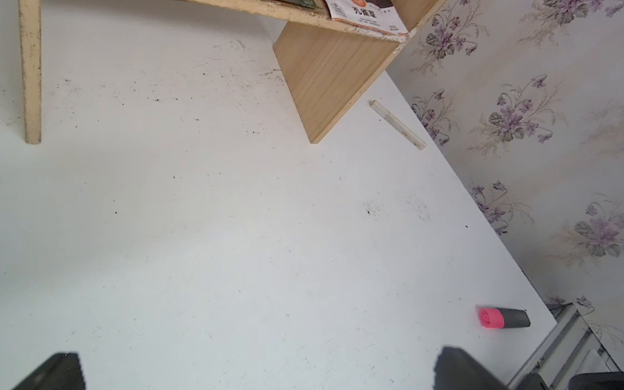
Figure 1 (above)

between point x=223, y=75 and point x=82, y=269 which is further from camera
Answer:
It's point x=223, y=75.
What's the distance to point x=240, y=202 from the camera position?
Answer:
I'd say 18.3 inches.
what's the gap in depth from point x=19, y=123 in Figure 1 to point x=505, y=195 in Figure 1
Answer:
Estimated 18.4 inches.
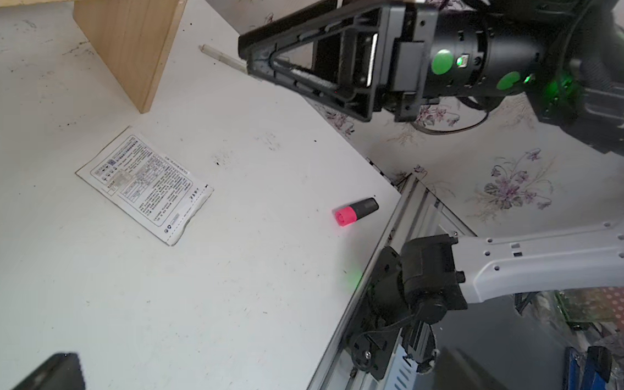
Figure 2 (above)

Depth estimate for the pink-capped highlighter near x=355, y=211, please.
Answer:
Looks like 25.8 inches.
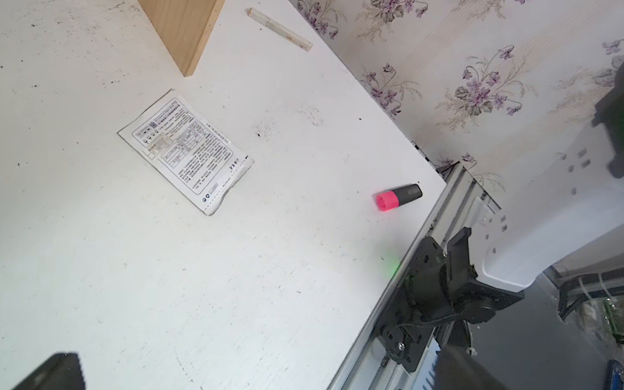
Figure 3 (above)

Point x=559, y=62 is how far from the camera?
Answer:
Estimated at 25.5 inches.
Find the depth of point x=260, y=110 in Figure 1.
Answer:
Its depth is about 22.0 inches.
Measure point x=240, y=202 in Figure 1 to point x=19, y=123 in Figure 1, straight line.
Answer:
It's about 10.3 inches.
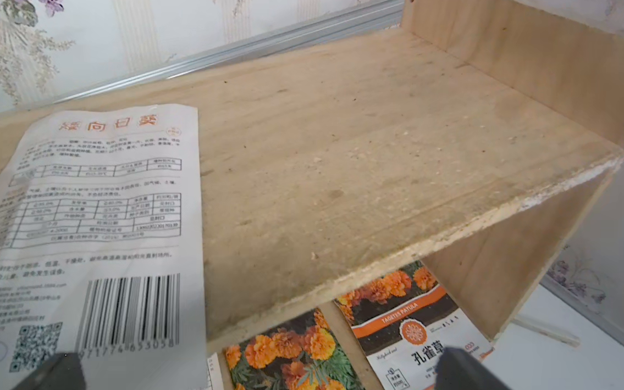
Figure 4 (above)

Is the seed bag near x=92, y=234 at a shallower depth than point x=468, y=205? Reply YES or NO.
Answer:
YES
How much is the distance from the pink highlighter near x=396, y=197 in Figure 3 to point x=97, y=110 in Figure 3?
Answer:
Just about 18.0 inches.
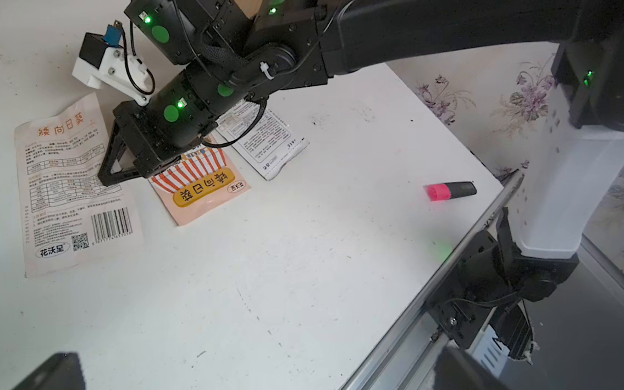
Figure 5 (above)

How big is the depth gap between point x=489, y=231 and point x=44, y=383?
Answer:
by 23.5 inches
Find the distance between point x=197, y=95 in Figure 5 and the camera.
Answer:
Its depth is about 12.2 inches.
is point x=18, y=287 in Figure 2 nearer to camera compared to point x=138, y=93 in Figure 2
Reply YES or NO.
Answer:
YES
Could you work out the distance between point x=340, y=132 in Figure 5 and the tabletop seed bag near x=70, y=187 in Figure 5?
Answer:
They're about 16.1 inches apart.
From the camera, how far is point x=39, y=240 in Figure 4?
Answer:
It's roughly 6.0 inches from the lens.
